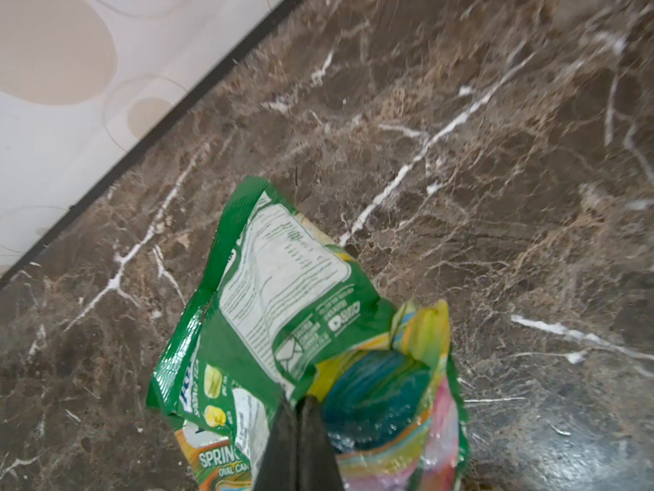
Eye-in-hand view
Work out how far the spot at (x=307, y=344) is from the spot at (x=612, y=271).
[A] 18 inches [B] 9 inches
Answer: B
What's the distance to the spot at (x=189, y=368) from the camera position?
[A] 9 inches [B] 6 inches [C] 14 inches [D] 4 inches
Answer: B
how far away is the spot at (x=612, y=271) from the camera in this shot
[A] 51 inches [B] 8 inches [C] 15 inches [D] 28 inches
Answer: B
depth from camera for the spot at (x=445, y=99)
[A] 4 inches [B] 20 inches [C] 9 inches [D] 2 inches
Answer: C
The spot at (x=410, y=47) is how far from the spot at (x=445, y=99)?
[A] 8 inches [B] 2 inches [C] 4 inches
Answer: B
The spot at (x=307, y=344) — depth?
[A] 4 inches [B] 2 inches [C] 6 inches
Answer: A
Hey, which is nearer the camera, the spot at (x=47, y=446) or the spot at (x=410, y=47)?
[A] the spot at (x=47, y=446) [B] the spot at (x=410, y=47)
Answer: B
